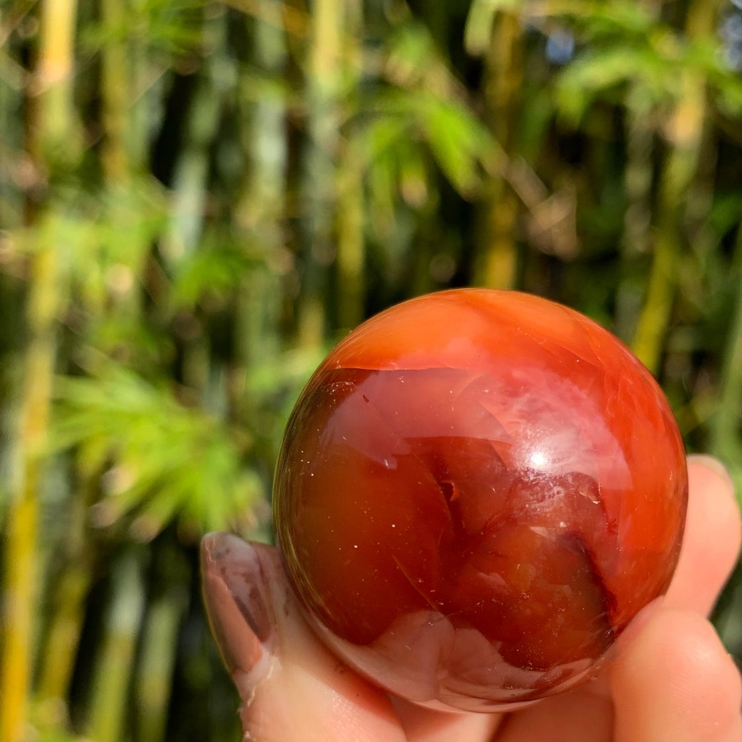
Hey, how wide's the carnelian sphere @ (477, 499)?
The width of the carnelian sphere @ (477, 499) is 5.2 cm.
How far does the camera sit from the carnelian sphere @ (477, 499)?
Looking through the camera, the carnelian sphere @ (477, 499) is about 18.0 cm away.
